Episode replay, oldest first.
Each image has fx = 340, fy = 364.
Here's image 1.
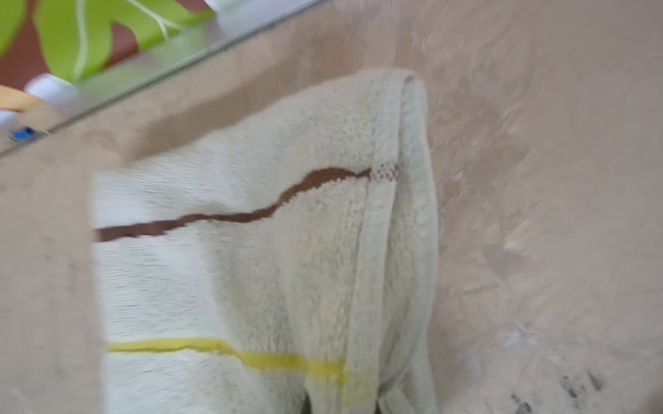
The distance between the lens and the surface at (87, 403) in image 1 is 0.179 metres.
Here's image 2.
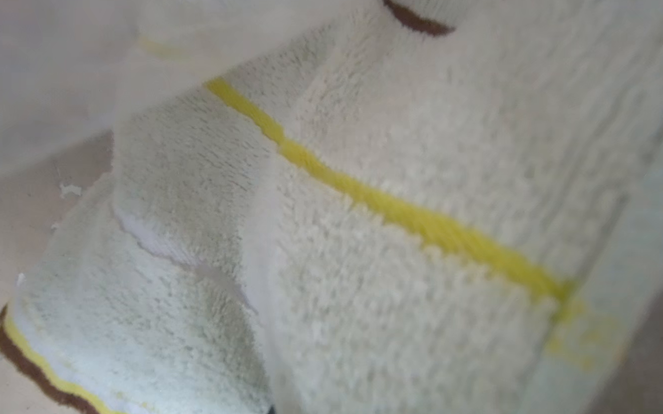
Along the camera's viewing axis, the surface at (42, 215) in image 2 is 0.182 metres out.
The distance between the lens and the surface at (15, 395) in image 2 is 0.186 metres.
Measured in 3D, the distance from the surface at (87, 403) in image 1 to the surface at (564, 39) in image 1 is 0.314 metres.
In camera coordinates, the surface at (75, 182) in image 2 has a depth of 0.175 metres.
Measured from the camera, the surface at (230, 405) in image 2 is 0.110 metres away.
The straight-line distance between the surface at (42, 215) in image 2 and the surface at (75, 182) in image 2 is 0.029 metres.
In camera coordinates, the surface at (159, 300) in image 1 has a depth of 0.169 metres.
